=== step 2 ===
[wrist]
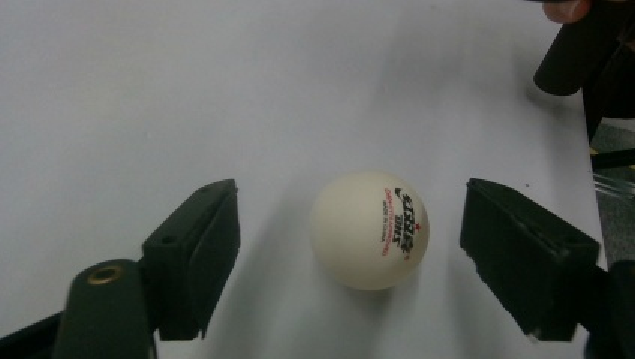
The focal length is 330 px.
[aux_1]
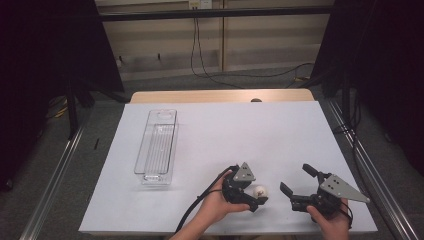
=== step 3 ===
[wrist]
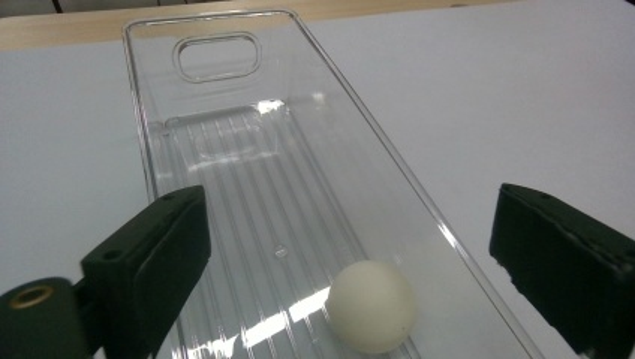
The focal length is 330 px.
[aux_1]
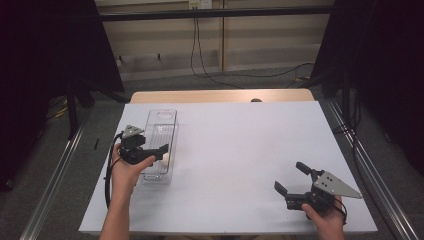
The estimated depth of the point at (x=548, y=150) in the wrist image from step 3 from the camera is 26.8 cm.
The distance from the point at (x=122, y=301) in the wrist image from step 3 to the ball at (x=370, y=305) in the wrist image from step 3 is 10.5 cm.
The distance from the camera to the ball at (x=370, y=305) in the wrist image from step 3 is 13.9 cm.
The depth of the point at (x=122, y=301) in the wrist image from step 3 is 5.8 cm.
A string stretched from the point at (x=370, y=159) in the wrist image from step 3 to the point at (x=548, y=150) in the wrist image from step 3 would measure 15.7 cm.
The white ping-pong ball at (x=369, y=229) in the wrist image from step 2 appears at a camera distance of 9.4 cm.
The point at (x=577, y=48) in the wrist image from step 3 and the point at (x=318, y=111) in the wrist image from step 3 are 34.1 cm apart.
